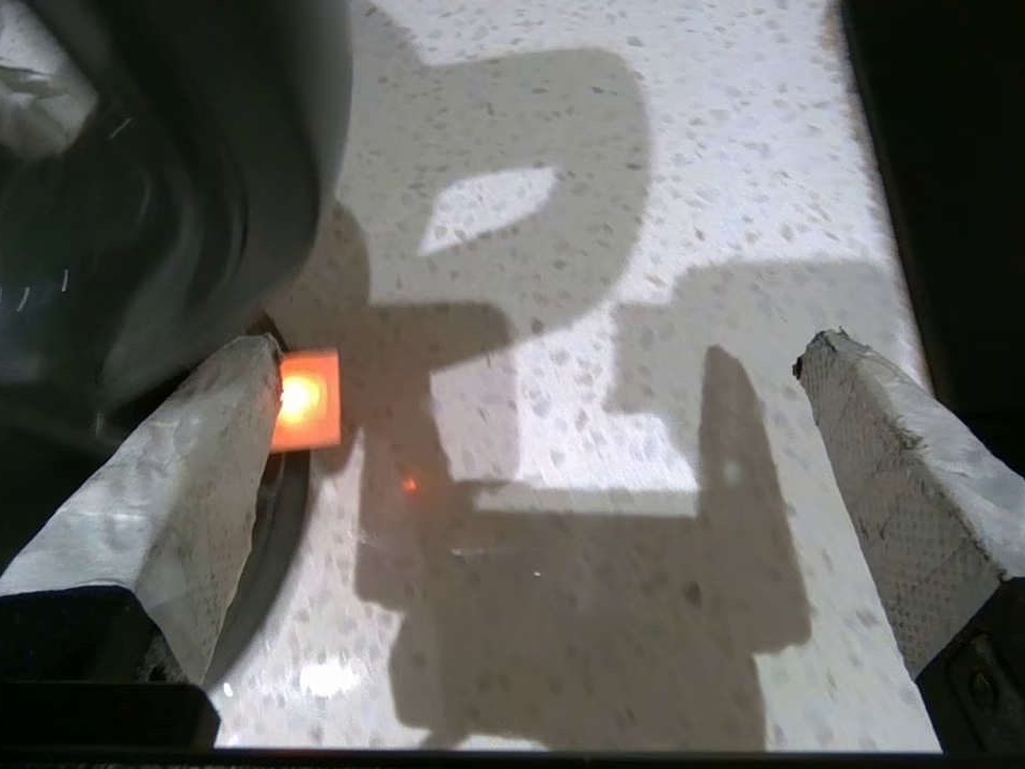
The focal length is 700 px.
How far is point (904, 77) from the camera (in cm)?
17.4
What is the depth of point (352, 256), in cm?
18.6
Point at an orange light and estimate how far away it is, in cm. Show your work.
Location: (309, 398)
Edges: (306, 351), (306, 450)
Apparent size = 450 − 351 = 99 px
Physical size ≈ 1.9 cm
Depth = focal length × physical size / apparent size = 700 × 1.9 / 99 = 13.4 cm
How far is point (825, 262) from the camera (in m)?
0.164
